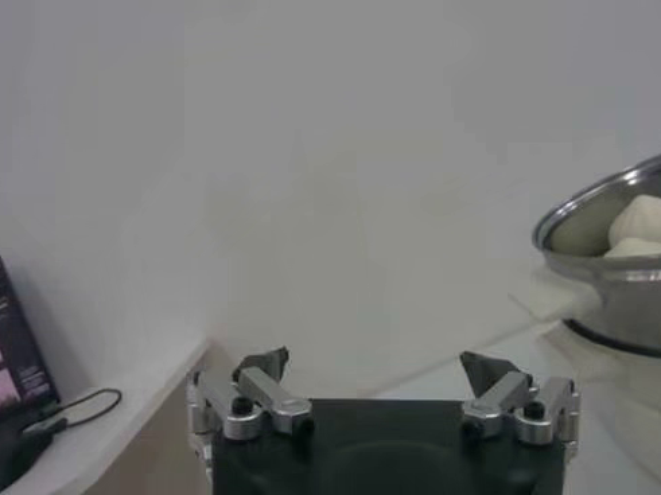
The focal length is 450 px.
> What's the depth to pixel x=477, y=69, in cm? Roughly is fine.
It's roughly 65 cm from the lens.
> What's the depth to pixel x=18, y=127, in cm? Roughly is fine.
It's roughly 74 cm from the lens.
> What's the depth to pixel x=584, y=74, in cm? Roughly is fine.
It's roughly 64 cm from the lens.
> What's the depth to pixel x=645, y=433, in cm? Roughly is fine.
It's roughly 33 cm from the lens.
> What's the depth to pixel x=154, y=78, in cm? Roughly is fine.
It's roughly 71 cm from the lens.
